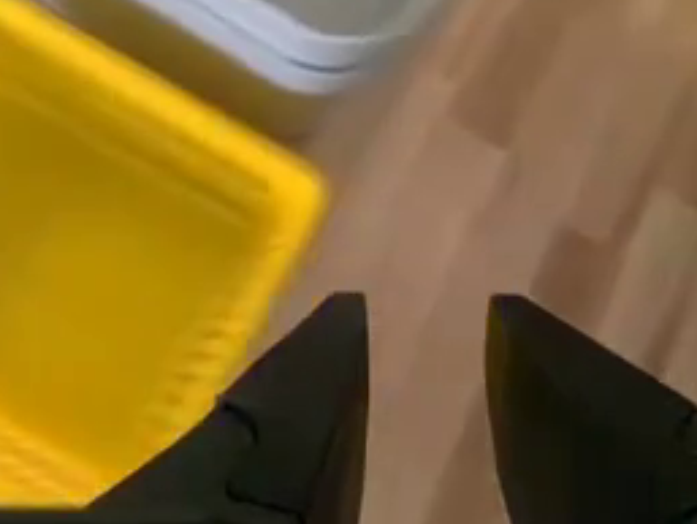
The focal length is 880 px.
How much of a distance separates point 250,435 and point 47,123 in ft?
0.811

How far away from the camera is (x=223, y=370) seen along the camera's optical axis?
241mm

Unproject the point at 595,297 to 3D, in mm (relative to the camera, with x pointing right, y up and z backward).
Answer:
(135, -19, -482)

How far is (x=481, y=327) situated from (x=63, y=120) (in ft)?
0.836

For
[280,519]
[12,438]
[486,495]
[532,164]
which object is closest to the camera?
[280,519]

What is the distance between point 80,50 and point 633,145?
0.355 meters

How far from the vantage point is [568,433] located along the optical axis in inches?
3.06

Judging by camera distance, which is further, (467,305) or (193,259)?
(467,305)

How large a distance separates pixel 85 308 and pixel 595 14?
366 mm

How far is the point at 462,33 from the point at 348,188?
117 mm

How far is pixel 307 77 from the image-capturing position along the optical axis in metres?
0.237

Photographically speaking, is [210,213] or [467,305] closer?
[210,213]

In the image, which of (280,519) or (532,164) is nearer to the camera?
(280,519)

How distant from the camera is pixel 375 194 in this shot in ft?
1.537

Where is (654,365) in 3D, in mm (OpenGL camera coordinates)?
(167, -55, -481)

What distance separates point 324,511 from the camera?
2.52 inches

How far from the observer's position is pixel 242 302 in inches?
9.59

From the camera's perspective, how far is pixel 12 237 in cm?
28.4

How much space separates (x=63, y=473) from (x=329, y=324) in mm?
193

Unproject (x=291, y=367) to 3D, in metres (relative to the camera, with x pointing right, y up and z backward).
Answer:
(-0.005, -0.010, -0.083)

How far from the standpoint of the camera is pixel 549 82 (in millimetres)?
501

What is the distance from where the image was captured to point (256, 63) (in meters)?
0.240

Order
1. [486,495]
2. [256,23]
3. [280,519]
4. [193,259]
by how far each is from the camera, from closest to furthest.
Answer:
[280,519], [256,23], [193,259], [486,495]
